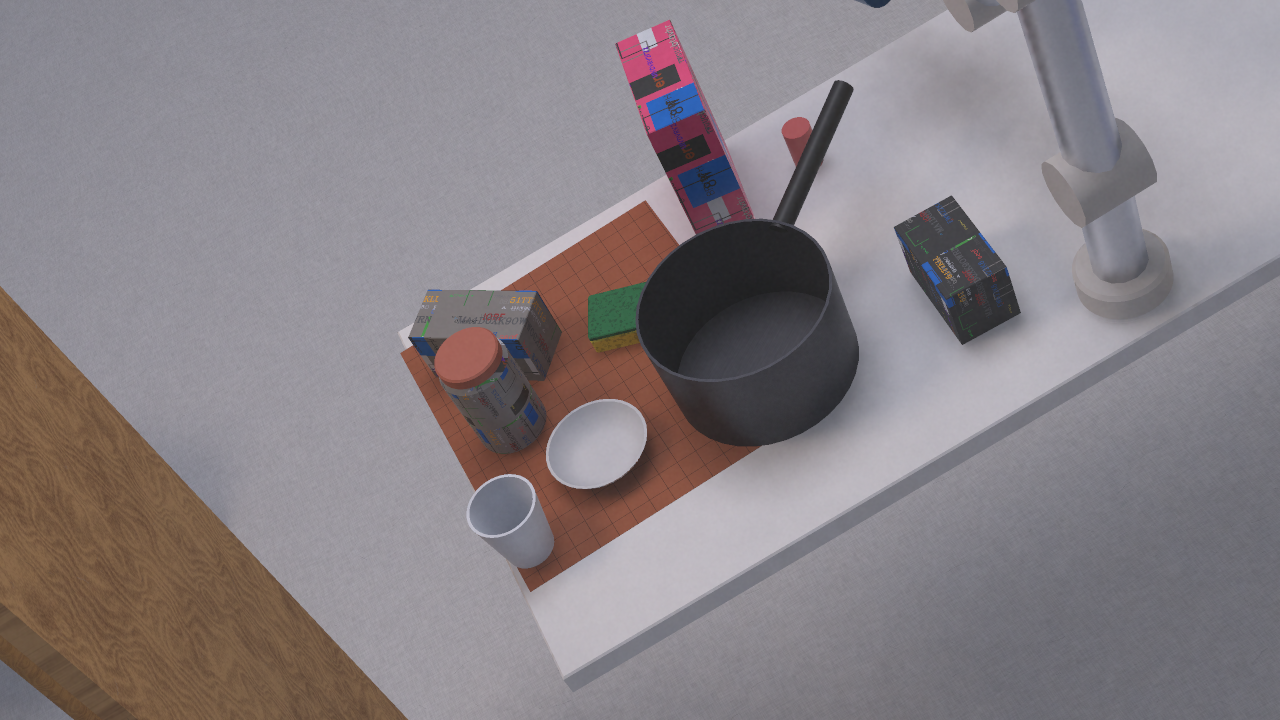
### Quick check: how far is the pot at x=754, y=317 from the box at x=683, y=128 (meters)?
0.21 m

### From the camera, how far is the pot at x=754, y=317 (meters)?
1.99 m

### how far away is the spot at pixel x=279, y=513 from the camera in this shot
(Unit: meters)
3.15 m

### At what distance from the camera does the spot at pixel x=823, y=320 appear (meters)?
1.82 m

### Could you estimate how far the box at x=683, y=128 is from the camera (meters)?
1.93 m

### Tell me if the spot at pixel x=65, y=198 is nearer to the camera than 7.2 m. Answer yes or no.
yes

